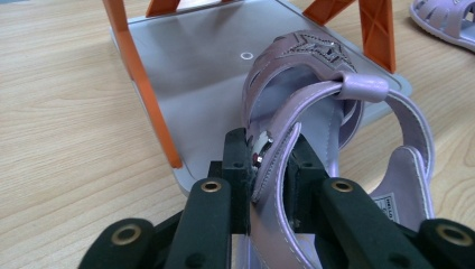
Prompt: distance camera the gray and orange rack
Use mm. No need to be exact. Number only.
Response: 247

